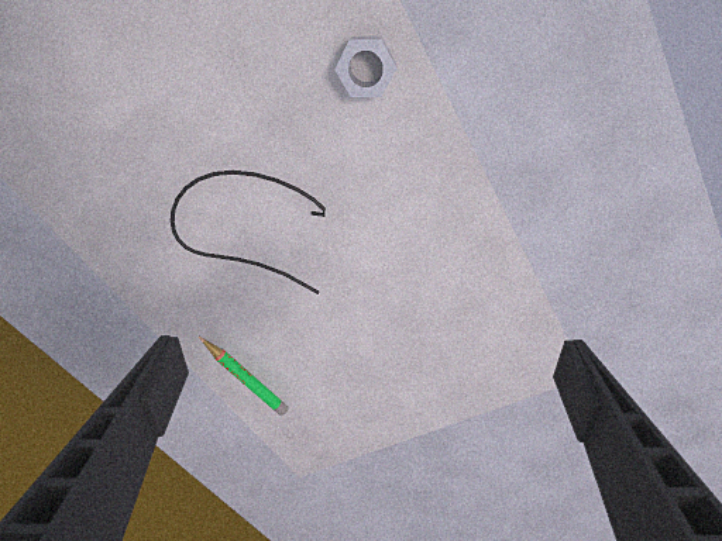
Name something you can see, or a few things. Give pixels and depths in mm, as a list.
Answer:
- marker (246,378): 527 mm
- nut (353,81): 358 mm

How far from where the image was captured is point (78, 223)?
454mm

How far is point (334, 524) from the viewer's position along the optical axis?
679mm

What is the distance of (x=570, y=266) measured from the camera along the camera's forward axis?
17.64 inches

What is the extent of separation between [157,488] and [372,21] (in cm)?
81.4

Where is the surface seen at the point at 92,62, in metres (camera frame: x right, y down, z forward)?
(-0.206, -0.160, 0.379)

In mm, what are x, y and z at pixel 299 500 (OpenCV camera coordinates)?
(-81, 305, 655)

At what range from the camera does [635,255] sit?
43.8 cm

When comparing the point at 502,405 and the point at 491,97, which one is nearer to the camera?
the point at 491,97

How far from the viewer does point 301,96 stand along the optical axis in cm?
38.3

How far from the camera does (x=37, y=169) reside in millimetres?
428

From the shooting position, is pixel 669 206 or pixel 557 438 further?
pixel 557 438

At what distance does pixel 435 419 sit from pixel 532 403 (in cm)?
10.7

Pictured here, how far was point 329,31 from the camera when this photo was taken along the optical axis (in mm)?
358

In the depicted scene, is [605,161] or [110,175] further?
[110,175]

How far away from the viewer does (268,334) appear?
50.9 cm

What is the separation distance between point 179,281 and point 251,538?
0.714 m

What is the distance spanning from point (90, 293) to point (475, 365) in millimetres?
398
